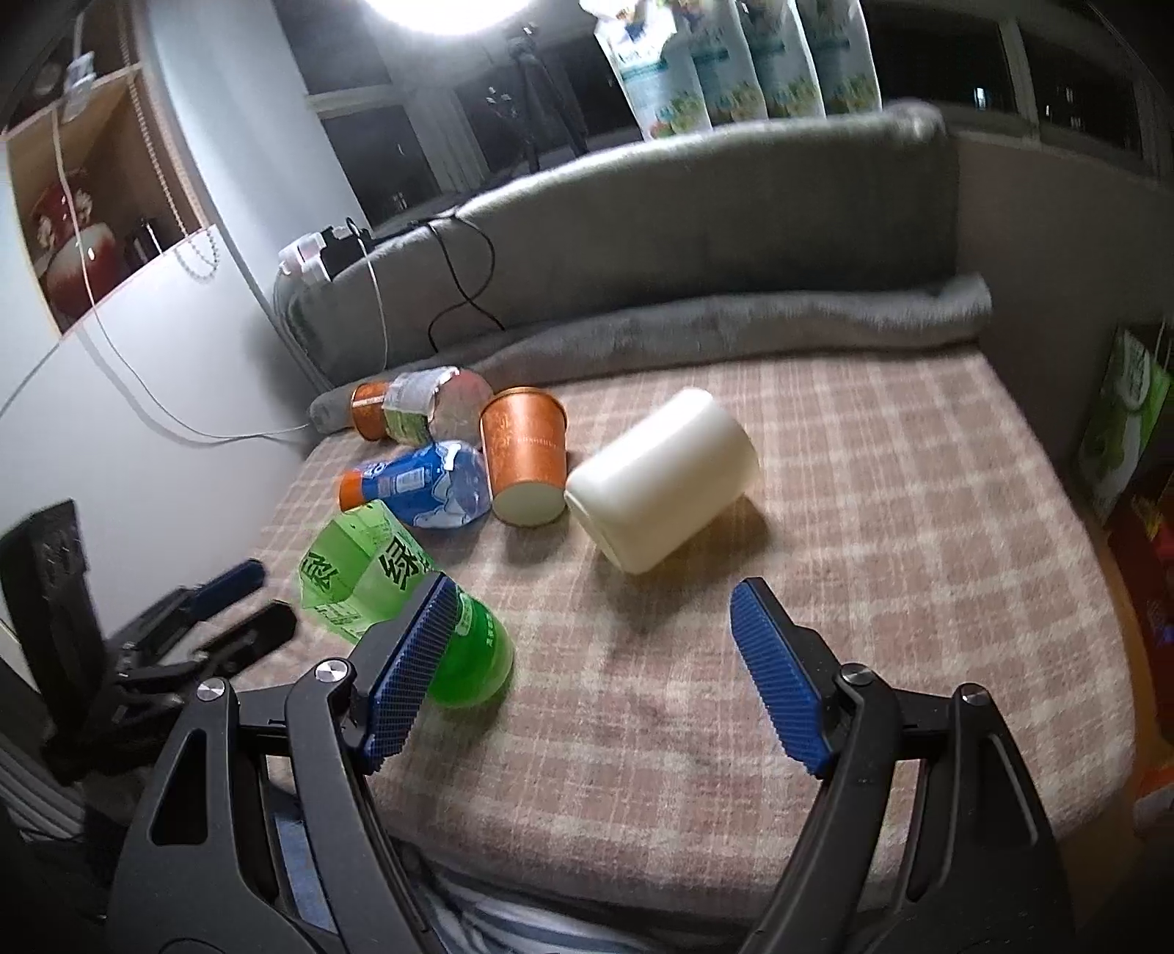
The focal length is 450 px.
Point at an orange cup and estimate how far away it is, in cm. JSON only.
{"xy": [525, 459], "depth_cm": 29.6}
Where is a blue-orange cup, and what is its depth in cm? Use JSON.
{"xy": [419, 489], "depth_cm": 30.9}
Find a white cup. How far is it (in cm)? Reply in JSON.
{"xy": [661, 489], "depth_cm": 22.6}
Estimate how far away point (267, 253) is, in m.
0.53
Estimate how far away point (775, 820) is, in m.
0.14
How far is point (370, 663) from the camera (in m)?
0.08
